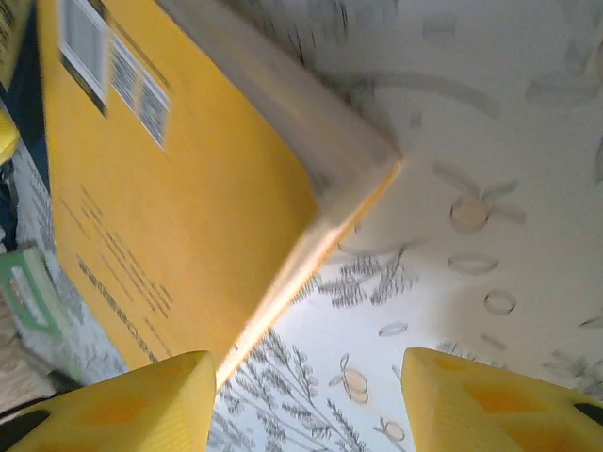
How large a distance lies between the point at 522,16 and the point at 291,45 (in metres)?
0.057

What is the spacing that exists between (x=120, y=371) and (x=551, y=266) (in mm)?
325

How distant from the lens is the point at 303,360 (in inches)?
5.63

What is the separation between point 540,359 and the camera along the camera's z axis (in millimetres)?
86

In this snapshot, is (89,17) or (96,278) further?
(96,278)

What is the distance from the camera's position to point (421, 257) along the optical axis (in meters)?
0.098

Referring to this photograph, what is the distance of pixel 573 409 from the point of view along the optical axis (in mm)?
61

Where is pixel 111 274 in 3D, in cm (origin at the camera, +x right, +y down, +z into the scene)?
(-9.5, 2.4, 18.0)

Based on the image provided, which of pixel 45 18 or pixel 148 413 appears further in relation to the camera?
pixel 45 18

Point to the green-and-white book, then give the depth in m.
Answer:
(24,282), 0.361 m

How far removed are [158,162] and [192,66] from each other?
0.120 ft

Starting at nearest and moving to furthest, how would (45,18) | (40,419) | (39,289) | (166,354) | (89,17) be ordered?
1. (40,419)
2. (89,17)
3. (45,18)
4. (166,354)
5. (39,289)

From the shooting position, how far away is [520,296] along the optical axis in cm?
8.5

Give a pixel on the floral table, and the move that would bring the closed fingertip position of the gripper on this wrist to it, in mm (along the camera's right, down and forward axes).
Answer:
(490, 235), offset (42, -33, -8)

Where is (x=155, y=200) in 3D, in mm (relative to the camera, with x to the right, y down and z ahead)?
(-50, -9, 124)

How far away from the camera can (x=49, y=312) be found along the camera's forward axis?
1.148 feet

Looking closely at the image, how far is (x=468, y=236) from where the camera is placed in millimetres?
88

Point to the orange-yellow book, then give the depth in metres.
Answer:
(160, 188), 0.119 metres

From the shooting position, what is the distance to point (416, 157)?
0.090 metres

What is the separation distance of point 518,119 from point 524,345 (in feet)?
0.173
